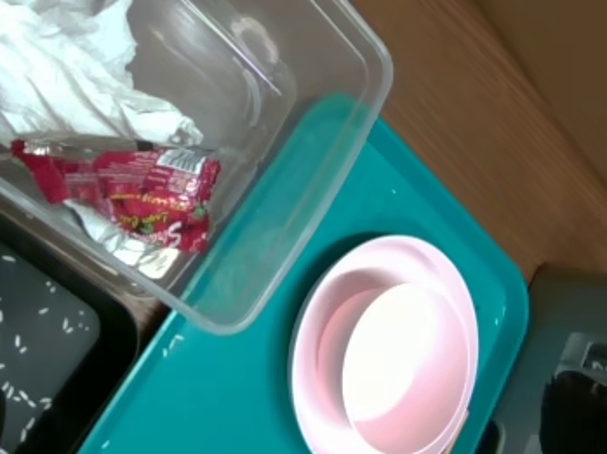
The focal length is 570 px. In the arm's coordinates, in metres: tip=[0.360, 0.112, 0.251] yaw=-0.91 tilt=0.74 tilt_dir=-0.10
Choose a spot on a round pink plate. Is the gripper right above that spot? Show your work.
Round pink plate: at (399, 260)
Where the gripper would land: (29, 273)
Gap right in the image ≈ 0.264 m
Gap up in the image ≈ 0.001 m
Image right, in the arm's axes = (cos(yaw), sin(yaw)) = (cos(-0.91), sin(-0.91)) = (0.614, -0.790)
Image up, in the arm's axes = (-sin(yaw), cos(yaw)) = (0.790, 0.614)
Move = gap right × image right + gap up × image up = 0.264 × (0.614, -0.790) + 0.001 × (0.790, 0.614) = (0.163, -0.208) m
Target = tip + move = (0.360, 0.112) + (0.163, -0.208) = (0.523, -0.096) m
Distance to move = √(0.163² + (-0.208)²) = 0.264 m
Lined up (within 0.02 m)? 0.264 ≥ 0.02, so no
